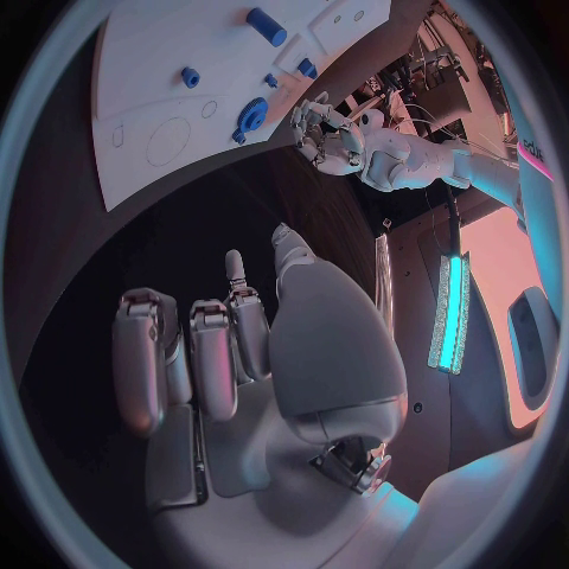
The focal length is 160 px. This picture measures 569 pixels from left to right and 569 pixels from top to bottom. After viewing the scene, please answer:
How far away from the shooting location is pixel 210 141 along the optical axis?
21.0 cm

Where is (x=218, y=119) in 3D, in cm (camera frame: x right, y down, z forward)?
(-9.1, -19.7, 17.9)

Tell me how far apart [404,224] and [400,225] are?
10.5 cm

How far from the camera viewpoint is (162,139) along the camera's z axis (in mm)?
130

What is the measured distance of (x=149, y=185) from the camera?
0.576 ft

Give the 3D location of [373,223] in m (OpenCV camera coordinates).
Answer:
(1.856, -0.962, 2.754)

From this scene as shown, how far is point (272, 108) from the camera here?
0.251m

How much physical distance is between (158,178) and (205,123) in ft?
0.308

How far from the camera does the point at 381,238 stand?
2811 millimetres

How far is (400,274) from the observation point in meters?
2.082

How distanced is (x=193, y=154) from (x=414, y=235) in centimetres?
322.7

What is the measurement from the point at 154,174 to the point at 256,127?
0.189m

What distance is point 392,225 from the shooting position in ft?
8.617

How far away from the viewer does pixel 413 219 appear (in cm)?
234.1

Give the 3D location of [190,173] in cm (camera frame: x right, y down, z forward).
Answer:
(-17.0, -16.7, 24.6)

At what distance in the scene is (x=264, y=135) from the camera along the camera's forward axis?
13.64 inches
